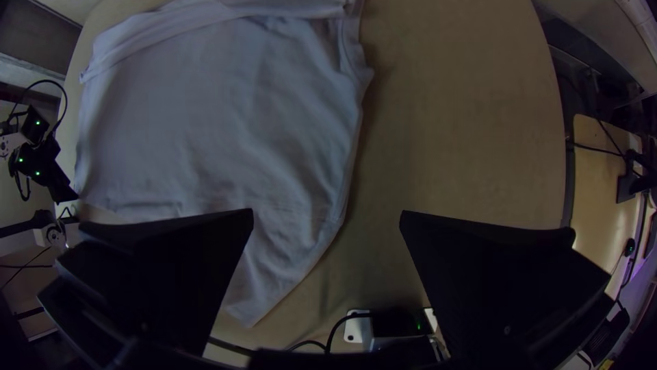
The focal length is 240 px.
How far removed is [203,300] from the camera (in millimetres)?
62

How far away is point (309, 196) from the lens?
9.37 inches

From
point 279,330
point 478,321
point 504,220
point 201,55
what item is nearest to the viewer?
point 478,321

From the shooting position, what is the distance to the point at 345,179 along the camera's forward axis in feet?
0.775

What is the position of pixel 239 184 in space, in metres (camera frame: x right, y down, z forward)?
(-0.098, 0.032, 0.250)

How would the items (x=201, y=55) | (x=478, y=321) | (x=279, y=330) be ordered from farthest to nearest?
(x=201, y=55) > (x=279, y=330) > (x=478, y=321)

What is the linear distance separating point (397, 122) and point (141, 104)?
1.206 feet

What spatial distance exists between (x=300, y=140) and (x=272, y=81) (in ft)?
0.250

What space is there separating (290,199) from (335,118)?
0.316 feet

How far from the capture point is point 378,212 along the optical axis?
23.4 centimetres

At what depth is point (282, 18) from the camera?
250mm

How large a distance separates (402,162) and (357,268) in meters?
0.123

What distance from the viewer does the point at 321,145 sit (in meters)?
0.242

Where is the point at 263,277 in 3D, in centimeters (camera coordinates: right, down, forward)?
(-7.4, 14.0, 23.9)

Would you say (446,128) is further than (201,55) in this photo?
No

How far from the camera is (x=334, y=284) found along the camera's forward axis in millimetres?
235

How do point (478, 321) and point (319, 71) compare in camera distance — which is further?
point (319, 71)

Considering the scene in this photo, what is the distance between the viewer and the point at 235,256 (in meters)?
0.088

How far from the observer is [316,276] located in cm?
23.7

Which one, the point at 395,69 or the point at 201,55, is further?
the point at 201,55

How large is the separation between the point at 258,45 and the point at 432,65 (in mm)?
207

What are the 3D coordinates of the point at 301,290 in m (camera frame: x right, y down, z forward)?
(-0.030, 0.155, 0.238)

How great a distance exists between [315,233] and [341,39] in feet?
0.699
